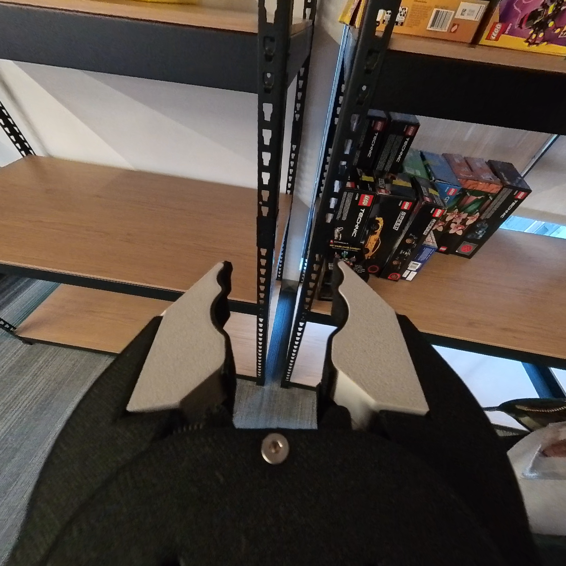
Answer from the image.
Relative to the camera, point 28,403 sits at a depth of 40.1 inches.
Point 353,465 appears at a camera distance of 1.9 inches.
The Euclidean distance from point 375,233 to point 535,301 measures 22.8 inches.
The Euclidean distance from point 28,403 to point 60,119 measures 47.7 inches.
In camera coordinates, point 154,493 has a depth of 1.7 inches.
The distance from the camera to point 60,119 is 39.0 inches.
Measured from the camera, the closer of point 34,117 and point 535,301 is point 535,301.
